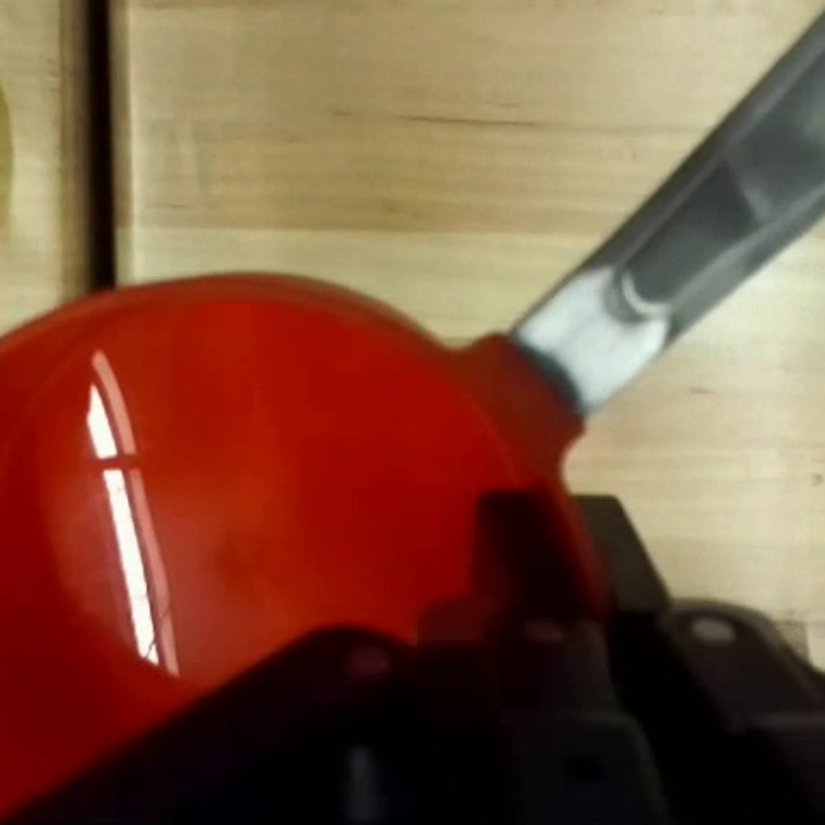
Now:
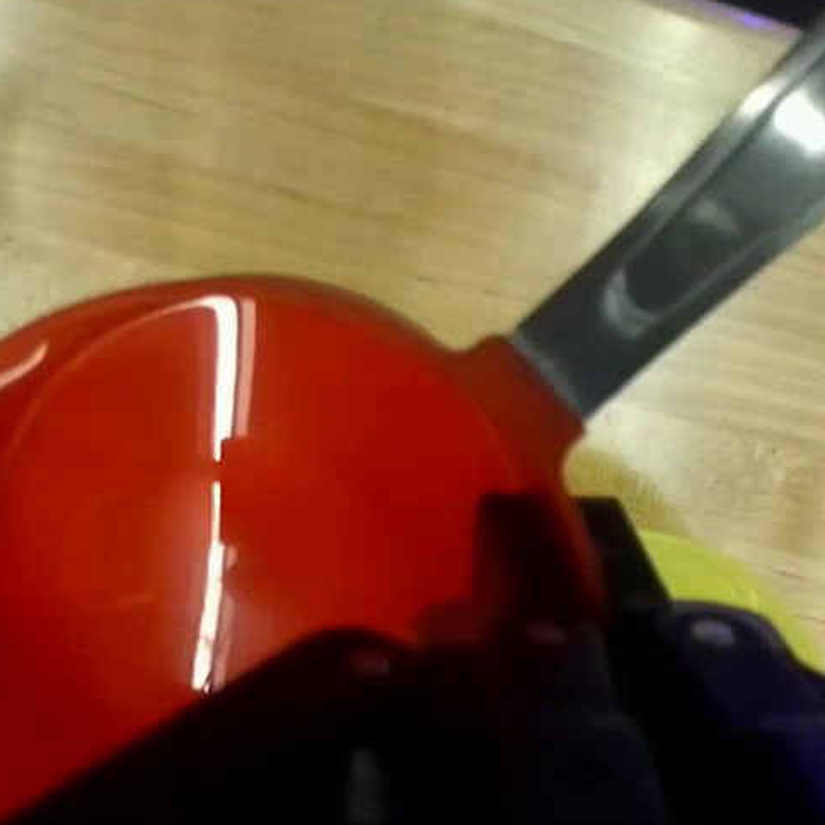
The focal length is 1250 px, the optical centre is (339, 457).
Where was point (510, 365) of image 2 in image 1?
moved
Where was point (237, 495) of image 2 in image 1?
moved
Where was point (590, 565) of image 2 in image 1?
on the gripper
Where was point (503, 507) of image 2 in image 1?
on the gripper
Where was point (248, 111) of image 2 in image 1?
out of view
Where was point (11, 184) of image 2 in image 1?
out of view
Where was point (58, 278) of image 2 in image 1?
out of view
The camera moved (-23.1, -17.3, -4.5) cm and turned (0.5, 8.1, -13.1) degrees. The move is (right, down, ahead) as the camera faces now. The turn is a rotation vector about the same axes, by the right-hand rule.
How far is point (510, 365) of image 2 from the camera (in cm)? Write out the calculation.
Match in image 1: it moved, so can't triangulate
Depth ≈ 16.3 cm
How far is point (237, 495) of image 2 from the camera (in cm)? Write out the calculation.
Match in image 1: it moved, so can't triangulate
Depth ≈ 17.8 cm
